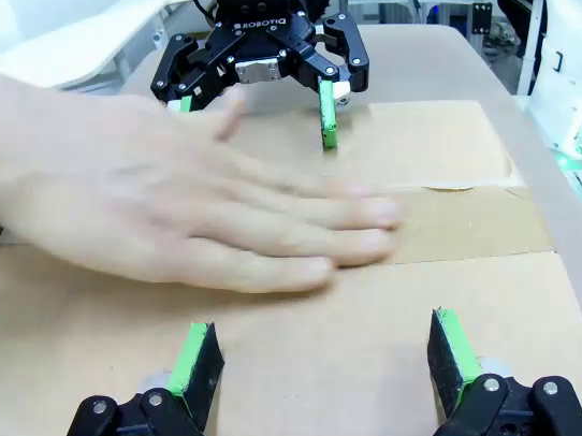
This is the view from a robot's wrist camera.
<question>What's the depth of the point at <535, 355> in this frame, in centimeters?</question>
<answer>12.5</answer>
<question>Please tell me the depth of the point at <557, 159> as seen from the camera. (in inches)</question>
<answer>21.3</answer>
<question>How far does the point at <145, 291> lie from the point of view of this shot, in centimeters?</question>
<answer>18.3</answer>
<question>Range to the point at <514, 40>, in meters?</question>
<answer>2.324</answer>
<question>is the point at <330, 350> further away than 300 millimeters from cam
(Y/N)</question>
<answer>N.</answer>
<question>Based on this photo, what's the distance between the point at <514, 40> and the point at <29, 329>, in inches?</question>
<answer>122.5</answer>
